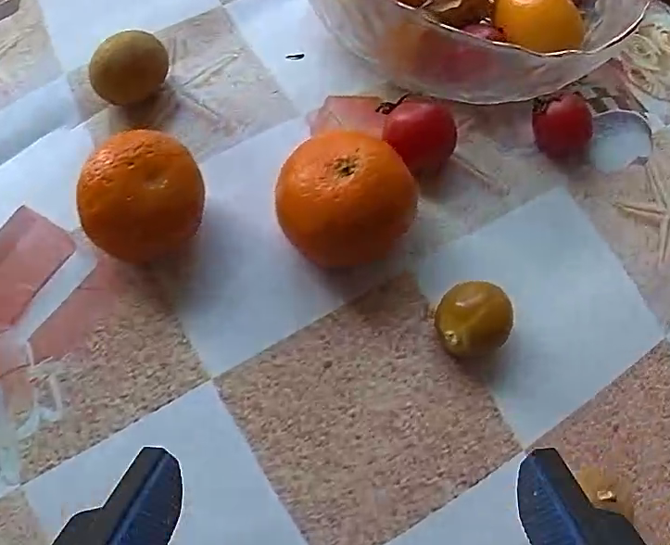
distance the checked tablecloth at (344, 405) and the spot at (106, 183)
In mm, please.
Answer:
88 mm
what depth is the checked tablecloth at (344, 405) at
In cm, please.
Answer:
15 cm
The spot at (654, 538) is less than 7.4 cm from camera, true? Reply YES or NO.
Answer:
NO
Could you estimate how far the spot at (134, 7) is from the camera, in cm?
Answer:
20 cm
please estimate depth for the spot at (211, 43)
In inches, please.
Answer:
8 in
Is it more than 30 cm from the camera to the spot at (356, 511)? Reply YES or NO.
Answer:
NO
